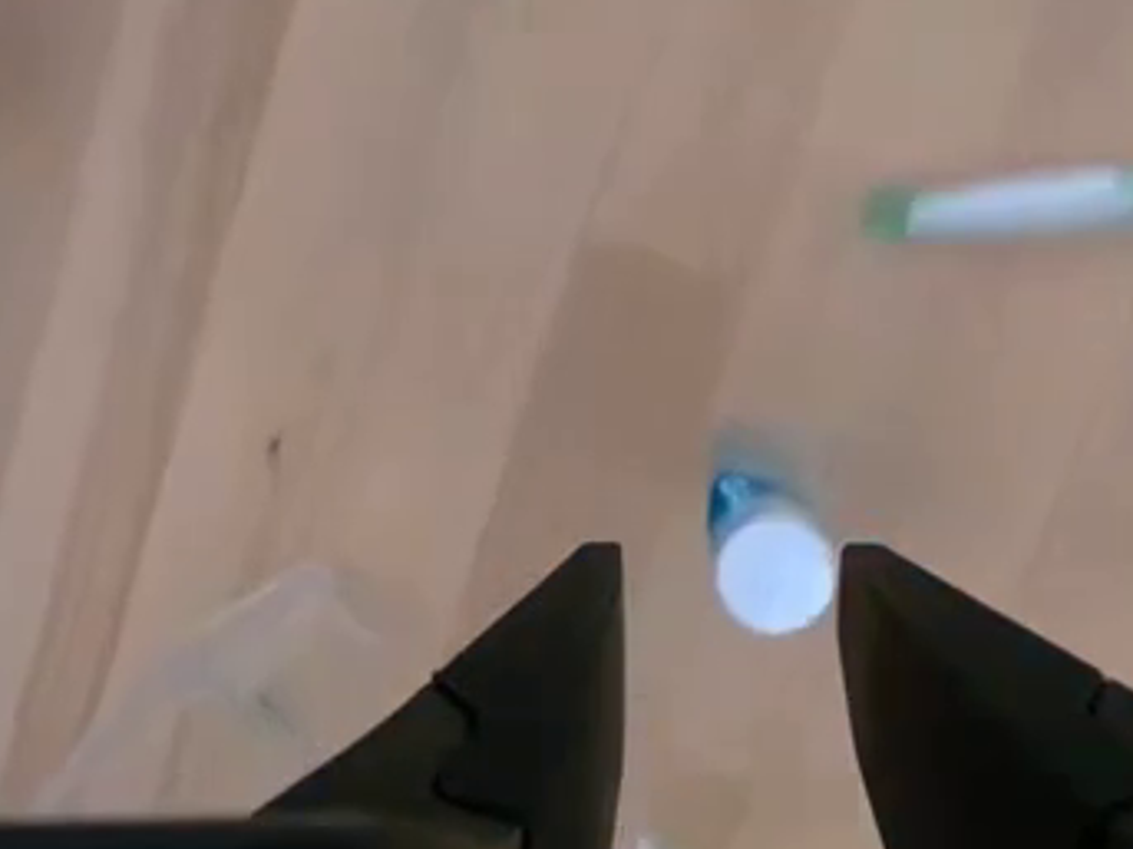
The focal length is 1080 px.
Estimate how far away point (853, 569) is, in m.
0.101
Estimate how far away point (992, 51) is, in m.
0.270
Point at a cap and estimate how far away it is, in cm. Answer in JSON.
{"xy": [771, 566], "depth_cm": 20.4}
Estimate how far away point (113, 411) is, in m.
0.307
